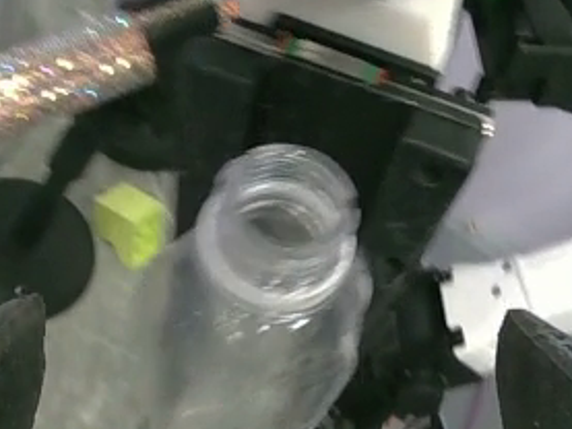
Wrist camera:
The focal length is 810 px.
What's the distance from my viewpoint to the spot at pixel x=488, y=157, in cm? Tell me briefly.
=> 82.0 cm.
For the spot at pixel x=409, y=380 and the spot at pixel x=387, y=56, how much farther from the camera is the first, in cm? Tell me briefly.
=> Close to 32.3 cm.
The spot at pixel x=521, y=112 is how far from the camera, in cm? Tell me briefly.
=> The depth is 77.5 cm.
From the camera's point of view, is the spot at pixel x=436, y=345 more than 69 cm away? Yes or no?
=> No.
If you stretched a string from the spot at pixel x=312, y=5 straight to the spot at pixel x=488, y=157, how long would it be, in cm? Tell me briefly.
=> I get 63.9 cm.
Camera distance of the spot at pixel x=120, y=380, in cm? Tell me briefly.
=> Roughly 56.0 cm.
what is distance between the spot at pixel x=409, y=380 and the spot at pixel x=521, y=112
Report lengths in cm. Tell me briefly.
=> It's about 34.7 cm.
